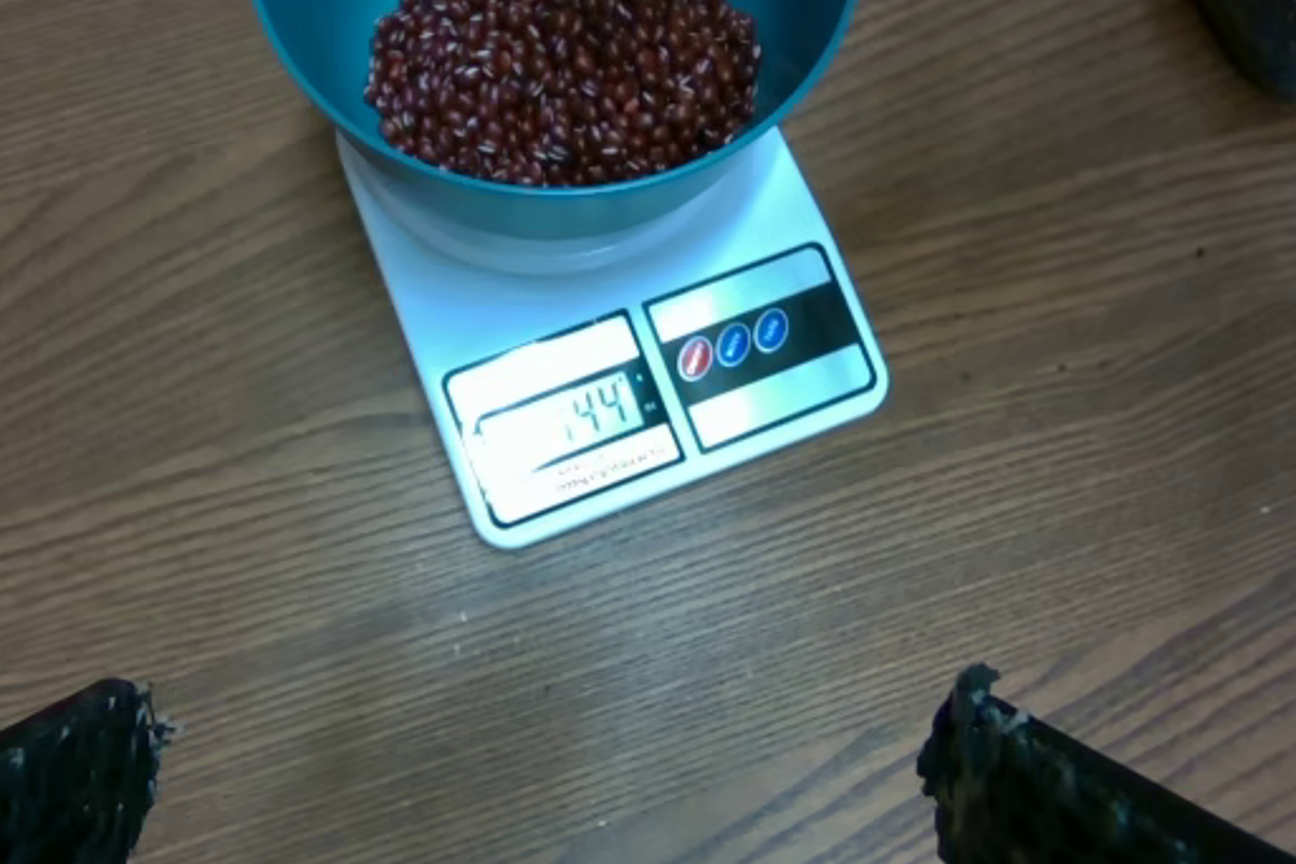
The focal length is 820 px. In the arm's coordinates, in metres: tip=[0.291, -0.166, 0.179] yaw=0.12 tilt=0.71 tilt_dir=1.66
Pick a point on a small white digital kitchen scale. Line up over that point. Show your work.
Small white digital kitchen scale: pixel (648, 352)
Spot straight below the gripper: (538, 679)
Offset right in the image ≈ 0.036 m
Offset up in the image ≈ 0.108 m
Image right, in the arm's axes = (cos(yaw), sin(yaw)) = (cos(0.12), sin(0.12)) = (0.993, 0.120)
Image up, in the arm's axes = (-sin(yaw), cos(yaw)) = (-0.120, 0.993)
Move = offset right × image right + offset up × image up = 0.036 × (0.993, 0.120) + 0.108 × (-0.120, 0.993) = (0.023, 0.112) m
Target = tip + move = (0.291, -0.166) + (0.023, 0.112) = (0.314, -0.054) m
Distance to move = √(0.023² + 0.112²) = 0.114 m
Lined up before the move (within 0.02 m)? 0.114 ≥ 0.02, so no
